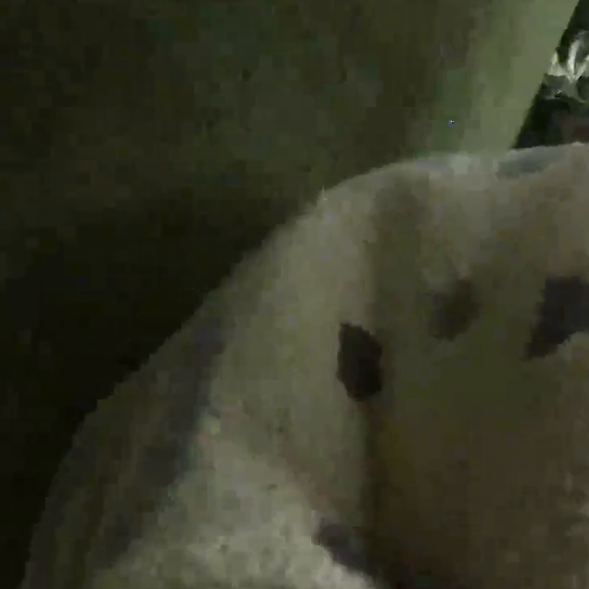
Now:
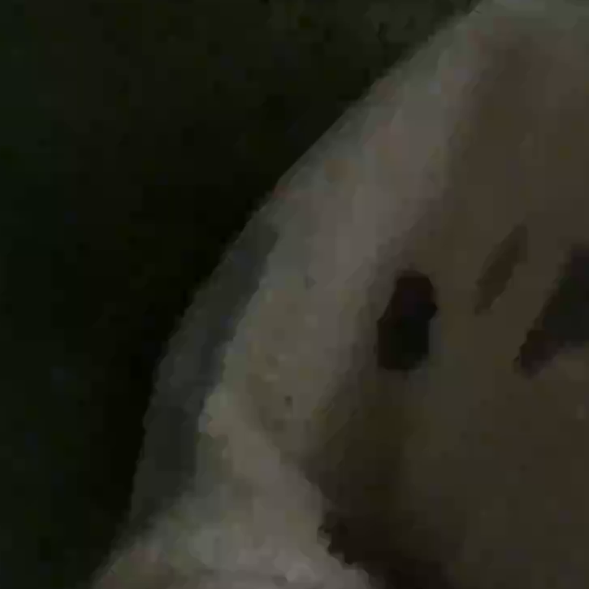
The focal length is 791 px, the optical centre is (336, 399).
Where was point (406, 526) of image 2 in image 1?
moved
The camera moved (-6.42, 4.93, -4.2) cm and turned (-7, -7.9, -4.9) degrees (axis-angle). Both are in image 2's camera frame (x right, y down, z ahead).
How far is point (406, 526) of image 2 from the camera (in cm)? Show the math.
Same point in image 1: it moved, so can't triangulate
Depth by eye ≈ 10.7 cm
